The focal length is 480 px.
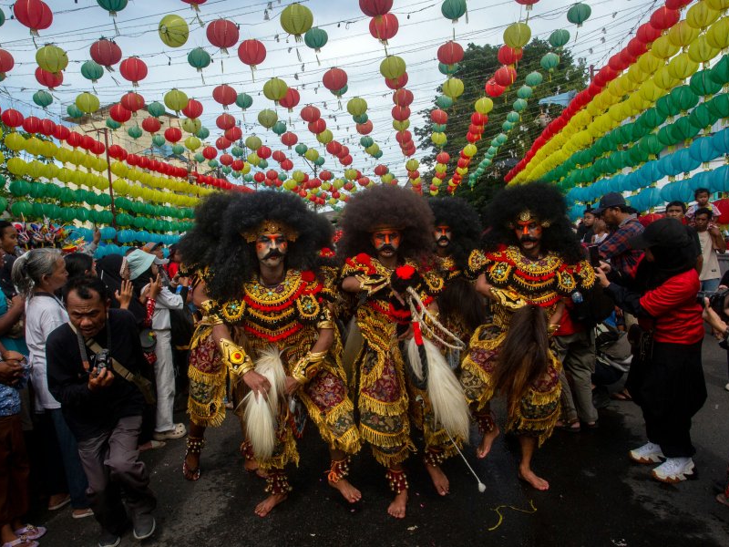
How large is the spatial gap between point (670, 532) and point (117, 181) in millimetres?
14116

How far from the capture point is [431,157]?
30.8m

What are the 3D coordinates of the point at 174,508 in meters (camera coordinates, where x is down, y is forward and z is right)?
(1.74, 3.56, -1.40)

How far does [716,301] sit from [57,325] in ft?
15.3

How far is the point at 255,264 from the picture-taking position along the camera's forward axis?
3.58 m

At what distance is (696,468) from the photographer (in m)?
3.59

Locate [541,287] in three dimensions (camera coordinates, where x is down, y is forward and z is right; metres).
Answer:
(0.11, 3.67, 1.38)

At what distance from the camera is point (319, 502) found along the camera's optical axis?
11.5 feet

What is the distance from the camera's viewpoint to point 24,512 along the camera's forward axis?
3220mm

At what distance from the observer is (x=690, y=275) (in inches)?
130

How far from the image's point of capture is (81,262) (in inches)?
157

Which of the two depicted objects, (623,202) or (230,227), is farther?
(623,202)

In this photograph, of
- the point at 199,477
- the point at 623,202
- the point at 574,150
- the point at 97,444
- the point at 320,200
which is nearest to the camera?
the point at 97,444

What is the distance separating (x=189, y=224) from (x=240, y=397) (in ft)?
52.5

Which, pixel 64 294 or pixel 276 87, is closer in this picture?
pixel 64 294

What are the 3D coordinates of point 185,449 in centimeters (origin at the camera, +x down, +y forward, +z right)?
(167, 457, -170)

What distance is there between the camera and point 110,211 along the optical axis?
13.4 m

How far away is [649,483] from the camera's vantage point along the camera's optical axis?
3.48 metres

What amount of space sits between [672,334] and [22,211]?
1177 cm

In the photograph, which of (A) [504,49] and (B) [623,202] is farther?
(A) [504,49]

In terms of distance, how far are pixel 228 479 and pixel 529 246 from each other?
3.14 metres

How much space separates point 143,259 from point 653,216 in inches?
310

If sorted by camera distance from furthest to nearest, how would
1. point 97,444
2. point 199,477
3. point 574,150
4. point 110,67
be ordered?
point 574,150, point 110,67, point 199,477, point 97,444
